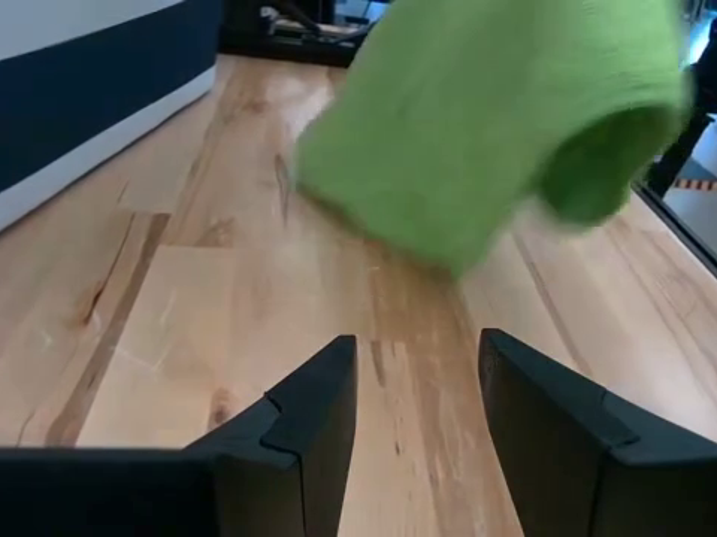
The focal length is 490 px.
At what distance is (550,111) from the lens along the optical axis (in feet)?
0.713

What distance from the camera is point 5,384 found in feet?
0.656

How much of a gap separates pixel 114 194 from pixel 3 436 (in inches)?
6.68

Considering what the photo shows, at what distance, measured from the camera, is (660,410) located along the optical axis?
237 mm

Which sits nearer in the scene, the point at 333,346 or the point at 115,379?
the point at 333,346

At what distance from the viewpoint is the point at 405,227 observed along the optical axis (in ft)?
0.984

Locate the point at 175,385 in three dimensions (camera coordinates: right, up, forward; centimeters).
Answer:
(-7.9, -5.1, 21.0)

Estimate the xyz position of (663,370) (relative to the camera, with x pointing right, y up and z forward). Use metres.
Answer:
(0.169, -0.057, 0.261)

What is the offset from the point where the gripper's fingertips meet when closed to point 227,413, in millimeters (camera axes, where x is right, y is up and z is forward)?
(-68, -41, 94)

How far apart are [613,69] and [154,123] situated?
31.7 centimetres

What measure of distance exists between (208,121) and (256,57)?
0.619 feet

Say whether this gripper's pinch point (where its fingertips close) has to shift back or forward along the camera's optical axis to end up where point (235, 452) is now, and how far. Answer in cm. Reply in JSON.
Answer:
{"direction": "back", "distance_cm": 5.2}

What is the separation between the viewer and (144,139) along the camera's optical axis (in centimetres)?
37.0

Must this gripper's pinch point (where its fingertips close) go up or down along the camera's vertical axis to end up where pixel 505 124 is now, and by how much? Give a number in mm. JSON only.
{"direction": "up", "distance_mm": 91}

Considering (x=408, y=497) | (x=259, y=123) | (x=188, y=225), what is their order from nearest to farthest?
(x=408, y=497)
(x=188, y=225)
(x=259, y=123)

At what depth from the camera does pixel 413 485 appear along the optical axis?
0.625 ft

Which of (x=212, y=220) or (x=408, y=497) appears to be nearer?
(x=408, y=497)

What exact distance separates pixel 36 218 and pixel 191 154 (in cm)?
11.7

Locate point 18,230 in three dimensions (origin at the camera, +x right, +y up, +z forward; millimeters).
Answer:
(-189, 21, 272)

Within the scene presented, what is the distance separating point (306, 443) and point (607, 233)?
1.233 feet

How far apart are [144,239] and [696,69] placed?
26.52 inches

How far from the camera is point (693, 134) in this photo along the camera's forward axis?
0.627m

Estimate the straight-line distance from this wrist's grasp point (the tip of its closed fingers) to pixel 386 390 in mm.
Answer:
122

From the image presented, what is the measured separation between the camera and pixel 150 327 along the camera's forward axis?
0.766ft

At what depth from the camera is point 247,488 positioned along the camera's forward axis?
0.044 meters

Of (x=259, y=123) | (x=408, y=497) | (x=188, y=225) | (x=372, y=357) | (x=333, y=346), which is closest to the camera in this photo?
(x=333, y=346)

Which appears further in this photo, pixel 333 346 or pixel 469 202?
pixel 469 202
